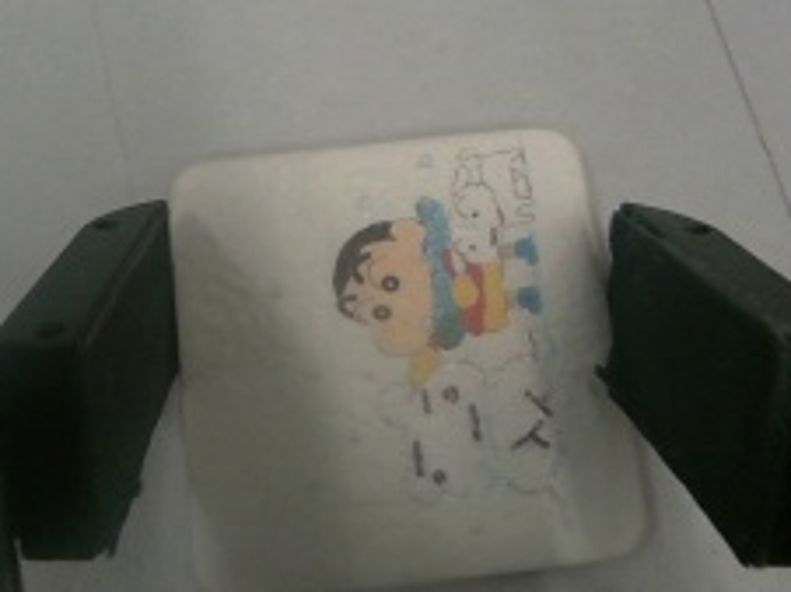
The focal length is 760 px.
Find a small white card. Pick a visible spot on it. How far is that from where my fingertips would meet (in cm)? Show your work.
Where the fingertips would meet: at (384, 260), depth: about 11.2 cm
Small white card: at (411, 436), depth: about 9.7 cm
Ahead = object depth - fingertip depth = 9.7 - 11.2 = -1.5 cm
Right of the fingertips: about 0.2 cm
Down from the fingertips: about 2.2 cm
Distance = sqrt(ahead^2 + right^2 + down^2) = sqrt((-1.5)^2 + 0.2^2 + 2.2^2) = 2.7 cm
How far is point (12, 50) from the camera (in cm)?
11.4
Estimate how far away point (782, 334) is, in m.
0.06
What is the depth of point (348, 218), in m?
0.10
